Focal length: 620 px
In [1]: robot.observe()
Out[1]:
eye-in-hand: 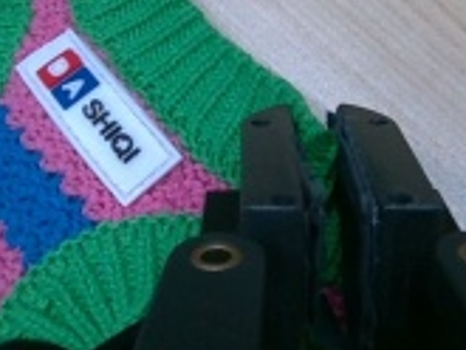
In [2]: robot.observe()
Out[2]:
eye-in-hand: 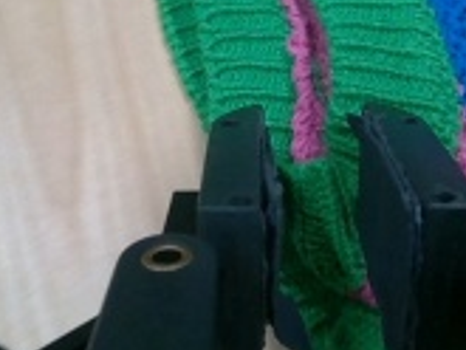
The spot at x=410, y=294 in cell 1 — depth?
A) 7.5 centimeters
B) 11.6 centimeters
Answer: A
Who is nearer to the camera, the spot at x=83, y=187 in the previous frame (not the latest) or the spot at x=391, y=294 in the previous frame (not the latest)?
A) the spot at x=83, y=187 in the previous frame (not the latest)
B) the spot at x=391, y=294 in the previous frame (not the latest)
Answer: B
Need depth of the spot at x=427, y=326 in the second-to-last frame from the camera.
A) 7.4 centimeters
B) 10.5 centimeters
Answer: A
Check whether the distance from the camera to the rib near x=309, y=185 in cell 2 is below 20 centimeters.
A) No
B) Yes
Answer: B
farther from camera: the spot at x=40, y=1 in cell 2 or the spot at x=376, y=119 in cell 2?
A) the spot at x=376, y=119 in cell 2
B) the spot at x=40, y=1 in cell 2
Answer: B
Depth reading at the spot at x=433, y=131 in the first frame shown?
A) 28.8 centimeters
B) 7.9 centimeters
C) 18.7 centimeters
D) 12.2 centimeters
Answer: D
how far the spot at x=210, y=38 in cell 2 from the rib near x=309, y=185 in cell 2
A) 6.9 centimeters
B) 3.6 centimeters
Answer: B
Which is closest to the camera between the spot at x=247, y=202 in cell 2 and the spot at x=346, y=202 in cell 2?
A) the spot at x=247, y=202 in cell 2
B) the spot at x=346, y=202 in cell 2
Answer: A
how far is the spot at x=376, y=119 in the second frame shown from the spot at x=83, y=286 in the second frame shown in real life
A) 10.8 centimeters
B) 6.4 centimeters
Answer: B
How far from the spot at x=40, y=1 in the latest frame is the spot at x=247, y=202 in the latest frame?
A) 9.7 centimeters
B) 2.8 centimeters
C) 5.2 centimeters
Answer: A
